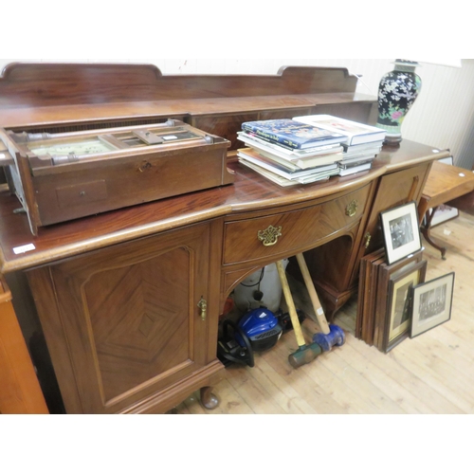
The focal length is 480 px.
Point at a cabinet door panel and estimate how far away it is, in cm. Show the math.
Location: (134, 316)
Opposite edges: (84, 410), (187, 228)
Size in the image = √((187 − 84)² + (410 − 228)²) = 209 px
Physical size ≈ 66.5 cm
Depth = focal length × physical size ÷ size in the image = 480 × 66.5 ÷ 209 = 152.7 cm
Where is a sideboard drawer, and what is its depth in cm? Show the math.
Location: (291, 228)
Opposite edges: (225, 249), (365, 206)
Size in the image = √((365 − 225)² + (249 − 206)²) = 146 px
Physical size ≈ 52.2 cm
Depth = focal length × physical size ÷ size in the image = 480 × 52.2 ÷ 146 = 171.6 cm
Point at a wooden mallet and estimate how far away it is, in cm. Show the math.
Location: (303, 347)
Opposite edges: (279, 261), (306, 363)
Size in the image = √((306 − 279)² + (363 − 261)²) = 106 px
Physical size ≈ 48.1 cm
Depth = focal length × physical size ÷ size in the image = 480 × 48.1 ÷ 106 = 217.8 cm
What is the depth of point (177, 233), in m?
1.462
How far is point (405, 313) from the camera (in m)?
2.379
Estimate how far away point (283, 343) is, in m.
2.334
